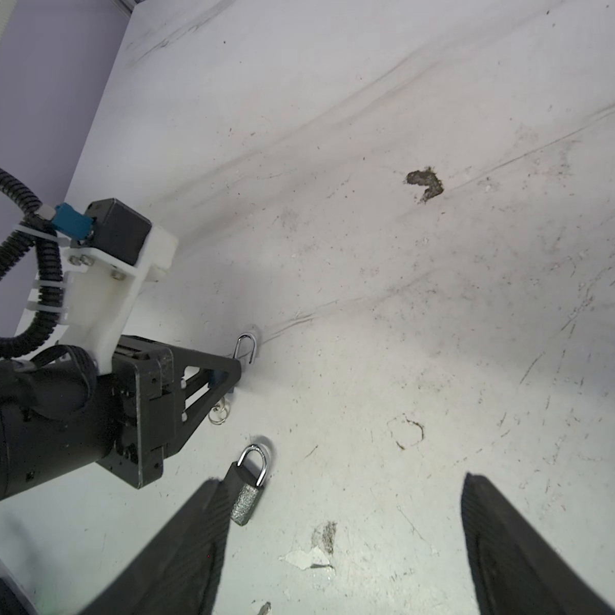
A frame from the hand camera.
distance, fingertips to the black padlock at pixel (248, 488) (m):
0.192
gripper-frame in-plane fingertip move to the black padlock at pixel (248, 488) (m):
left: 0.066, then down: 0.145
